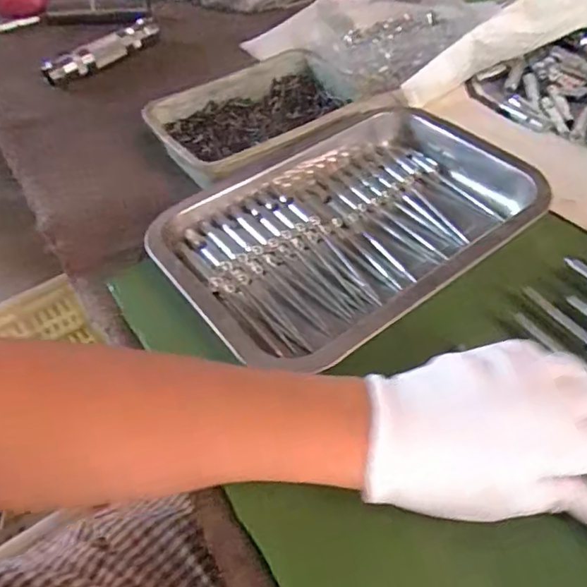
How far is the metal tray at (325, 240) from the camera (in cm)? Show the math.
Edges: (221, 341), (497, 147)
Physical size ≈ 24.8 cm
Size in the image = √((497 − 221)² + (341 − 147)²) = 337 px
Focal length ≈ 560 px
Depth = focal length × physical size / size in the image = 560 × 24.8 / 337 = 41.2 cm
